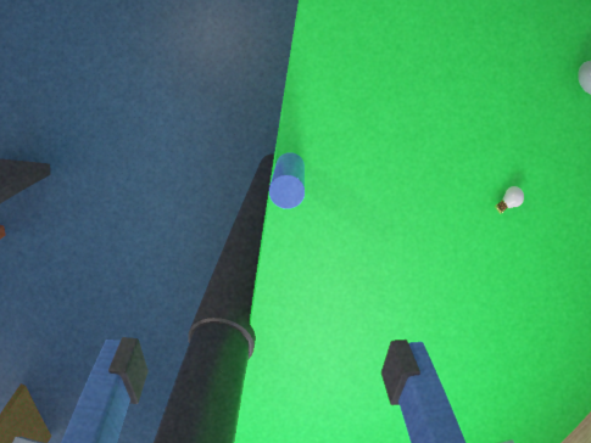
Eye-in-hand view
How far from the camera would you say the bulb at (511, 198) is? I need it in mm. I'd say 353 millimetres.
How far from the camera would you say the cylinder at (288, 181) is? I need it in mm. I'd say 289 millimetres.
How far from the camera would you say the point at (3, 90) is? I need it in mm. I'd say 1098 millimetres.
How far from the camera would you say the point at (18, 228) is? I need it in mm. I'd say 1365 millimetres.
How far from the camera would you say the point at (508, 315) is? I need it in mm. I'd say 442 millimetres.
